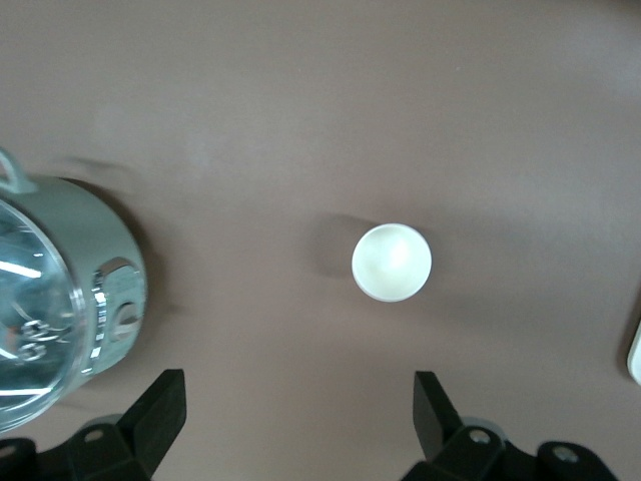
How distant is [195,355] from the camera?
1.618ft

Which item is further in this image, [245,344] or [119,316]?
[245,344]

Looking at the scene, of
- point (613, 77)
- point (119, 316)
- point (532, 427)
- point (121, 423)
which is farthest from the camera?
point (532, 427)

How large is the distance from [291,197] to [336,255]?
0.086 meters

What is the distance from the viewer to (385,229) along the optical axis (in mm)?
399

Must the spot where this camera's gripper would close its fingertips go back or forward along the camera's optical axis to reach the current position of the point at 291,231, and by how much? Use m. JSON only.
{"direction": "forward", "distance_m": 0.299}

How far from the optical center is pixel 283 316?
48.1 cm

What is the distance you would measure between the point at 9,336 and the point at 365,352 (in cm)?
38.5

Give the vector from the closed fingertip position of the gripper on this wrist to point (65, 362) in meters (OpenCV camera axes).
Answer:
(-0.233, 0.048, 0.198)

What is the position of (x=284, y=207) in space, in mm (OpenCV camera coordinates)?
(-46, -44, 460)

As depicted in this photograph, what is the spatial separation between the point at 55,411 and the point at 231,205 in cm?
37.0

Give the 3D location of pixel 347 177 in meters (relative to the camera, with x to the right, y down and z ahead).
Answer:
(0.027, -0.078, 0.451)

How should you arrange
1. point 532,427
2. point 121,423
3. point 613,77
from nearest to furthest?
point 121,423
point 613,77
point 532,427

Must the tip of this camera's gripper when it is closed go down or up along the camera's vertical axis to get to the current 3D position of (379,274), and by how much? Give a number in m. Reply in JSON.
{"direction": "up", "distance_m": 0.032}

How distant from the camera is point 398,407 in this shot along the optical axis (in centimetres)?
49.4

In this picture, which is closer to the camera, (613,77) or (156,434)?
(156,434)

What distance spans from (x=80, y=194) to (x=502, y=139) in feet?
1.546

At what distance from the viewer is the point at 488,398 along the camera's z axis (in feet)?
1.602

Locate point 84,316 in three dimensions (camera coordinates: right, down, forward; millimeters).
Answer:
(-218, 65, 352)

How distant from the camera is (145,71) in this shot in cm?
44.0

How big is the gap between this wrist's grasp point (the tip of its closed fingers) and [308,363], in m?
0.336

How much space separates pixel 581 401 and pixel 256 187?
0.483 metres

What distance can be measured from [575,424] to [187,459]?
0.507 metres

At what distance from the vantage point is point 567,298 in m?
0.465

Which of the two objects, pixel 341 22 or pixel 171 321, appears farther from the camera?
pixel 171 321

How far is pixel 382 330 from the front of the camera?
47.9 centimetres

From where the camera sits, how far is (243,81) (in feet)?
1.438
